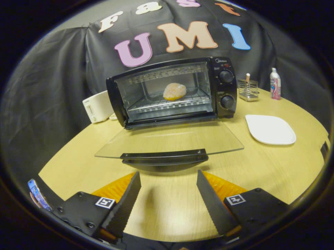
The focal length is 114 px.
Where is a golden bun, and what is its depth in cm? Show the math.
Pixel: (174, 91)
Endpoints: (163, 91), (186, 91)
Apparent size = 186 − 163 = 23 px
Actual size ≈ 6.8 cm
Distance from the camera = focal length × actual size / apparent size = 114 × 6.8 / 23 = 33.7 cm
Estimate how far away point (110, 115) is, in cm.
55.9
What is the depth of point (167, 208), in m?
0.120
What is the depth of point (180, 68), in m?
0.263
